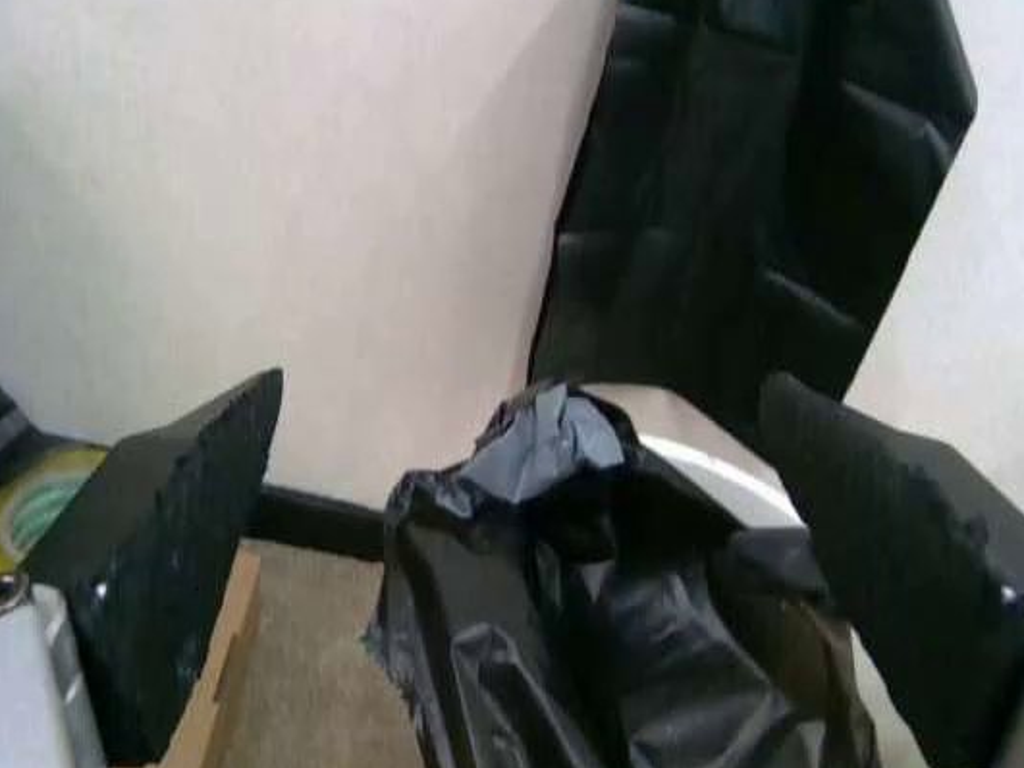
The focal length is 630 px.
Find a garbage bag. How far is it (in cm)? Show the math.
Location: (781, 114)
Edges: (589, 126), (928, 209)
Span in the image = sqrt((928 - 589)^2 + (209 - 126)^2) = 349 px
True span: about 25.0 cm
Distance = focal length * true span / span in the image = 630 * 25.0 / 349 = 45.1 cm
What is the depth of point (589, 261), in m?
0.481
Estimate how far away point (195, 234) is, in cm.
51.5
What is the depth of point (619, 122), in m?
0.438
